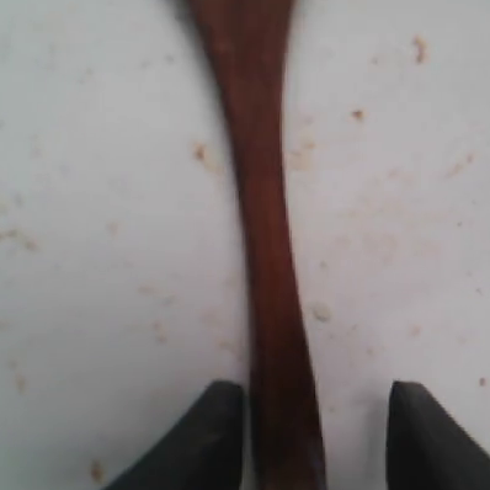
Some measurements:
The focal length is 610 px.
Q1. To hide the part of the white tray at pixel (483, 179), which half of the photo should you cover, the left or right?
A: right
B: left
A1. A

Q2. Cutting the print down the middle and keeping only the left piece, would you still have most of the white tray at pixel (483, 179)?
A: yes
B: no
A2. B

